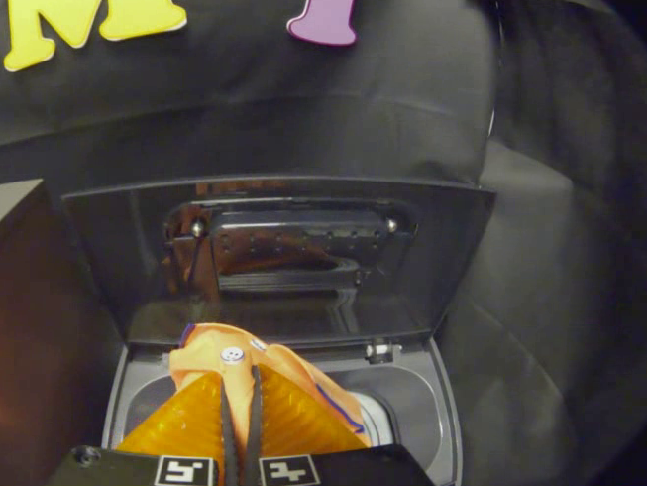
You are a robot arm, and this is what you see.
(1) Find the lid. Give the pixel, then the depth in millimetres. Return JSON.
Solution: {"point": [98, 259], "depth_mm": 206}
